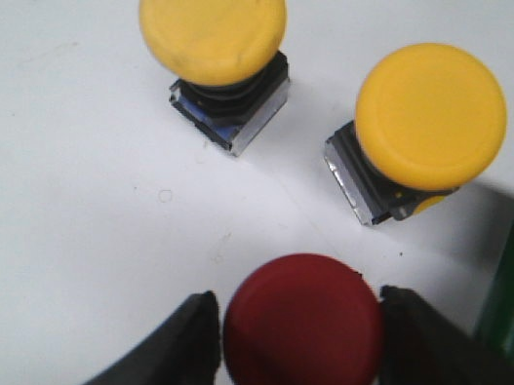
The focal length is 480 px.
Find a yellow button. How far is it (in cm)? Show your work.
Position in the image: (430, 119)
Opposite edges: (355, 116), (505, 116)
Span in pixels = 505 - 355 = 150 px
Actual span ~ 3.8 cm
Distance = focal length * actual span / span in pixels = 480 * 3.8 / 150 = 12.2 cm
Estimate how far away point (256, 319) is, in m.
0.11
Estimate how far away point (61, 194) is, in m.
0.19
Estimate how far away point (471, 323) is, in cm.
18.7
